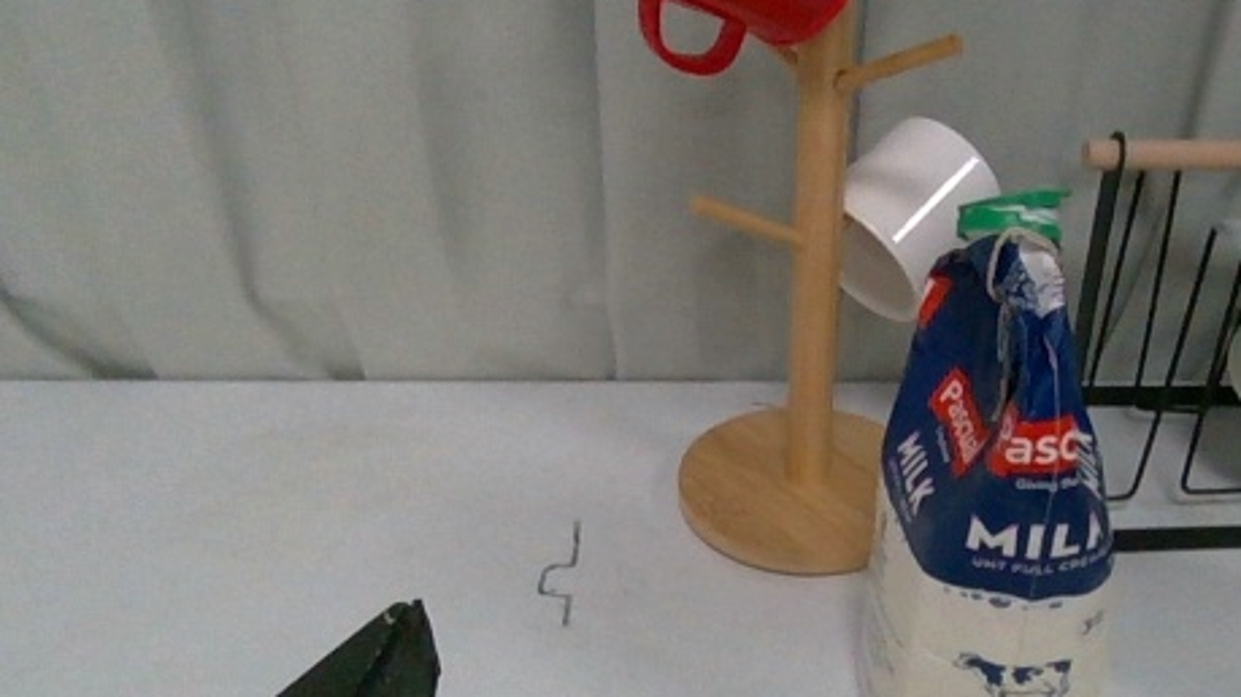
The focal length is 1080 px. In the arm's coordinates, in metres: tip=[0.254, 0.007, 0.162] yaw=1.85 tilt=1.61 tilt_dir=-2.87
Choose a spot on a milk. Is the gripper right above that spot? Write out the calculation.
Milk: at (988, 506)
Where the gripper would land: below the picture
Gap right in the picture: about 0.063 m
Gap up in the picture: about 0.180 m
Picture right, in the arm's axes = (cos(yaw), sin(yaw)) = (cos(1.85), sin(1.85)) = (-0.276, 0.961)
Picture up, in the arm's axes = (-sin(yaw), cos(yaw)) = (-0.961, -0.276)
Move = gap right * picture right + gap up * picture up = 0.063 * (-0.276, 0.961) + 0.180 * (-0.961, -0.276) = (-0.190, 0.011) m
Goal = tip + move = (0.254, 0.007) + (-0.190, 0.011) = (0.064, 0.018) m
Length of the move = sqrt((-0.190)^2 + 0.011^2) = 0.190 m
Lined up (within 0.02 m)? 0.190 >= 0.02, so no
